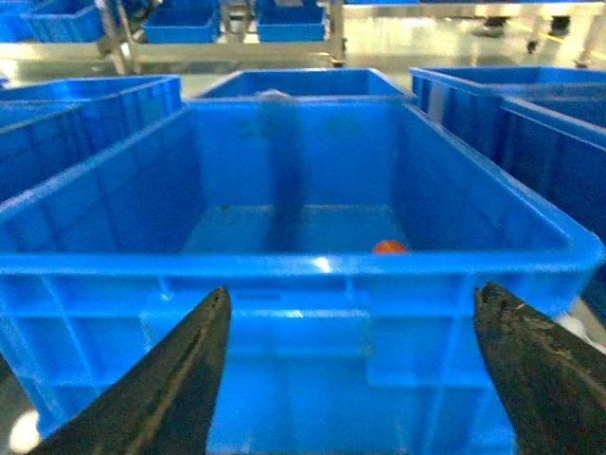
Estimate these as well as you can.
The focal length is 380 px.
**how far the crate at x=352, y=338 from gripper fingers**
74 mm from the fingertips.

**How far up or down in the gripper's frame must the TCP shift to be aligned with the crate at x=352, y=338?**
Shift 54 mm down.

